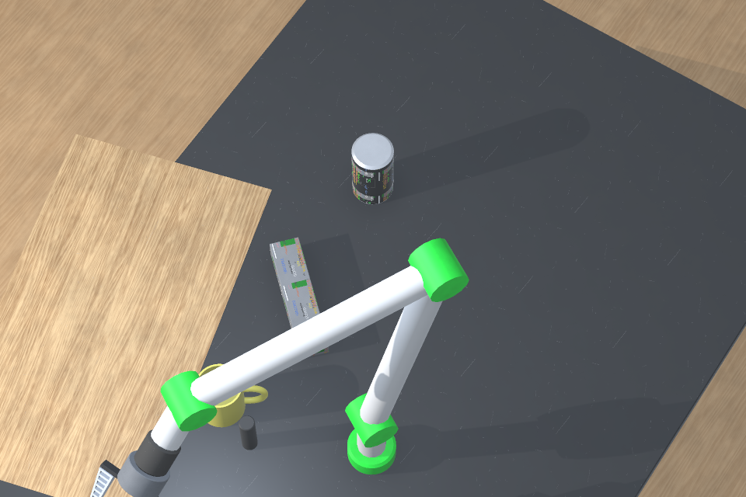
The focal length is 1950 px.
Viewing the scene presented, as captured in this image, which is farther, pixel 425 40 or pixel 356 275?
pixel 425 40

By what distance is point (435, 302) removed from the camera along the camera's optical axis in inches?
99.04

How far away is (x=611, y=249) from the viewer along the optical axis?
309.6 centimetres

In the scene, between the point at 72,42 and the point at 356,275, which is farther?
the point at 72,42

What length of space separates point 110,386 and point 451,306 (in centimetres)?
54.2

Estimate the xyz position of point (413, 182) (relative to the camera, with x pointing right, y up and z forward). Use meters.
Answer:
(0.065, 0.107, 3.152)

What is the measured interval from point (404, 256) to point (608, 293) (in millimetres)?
325

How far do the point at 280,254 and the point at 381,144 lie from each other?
0.233m

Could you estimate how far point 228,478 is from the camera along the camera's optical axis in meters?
2.922

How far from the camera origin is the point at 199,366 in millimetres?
3004

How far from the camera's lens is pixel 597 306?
10.011 feet

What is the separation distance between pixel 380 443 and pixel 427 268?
1.489ft

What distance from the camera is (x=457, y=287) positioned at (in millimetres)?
2484

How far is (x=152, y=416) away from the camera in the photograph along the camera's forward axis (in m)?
2.967

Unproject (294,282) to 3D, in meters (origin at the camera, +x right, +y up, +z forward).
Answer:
(-0.121, -0.052, 3.030)

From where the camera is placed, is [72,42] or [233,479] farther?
[72,42]

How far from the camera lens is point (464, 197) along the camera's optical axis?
313.9 centimetres
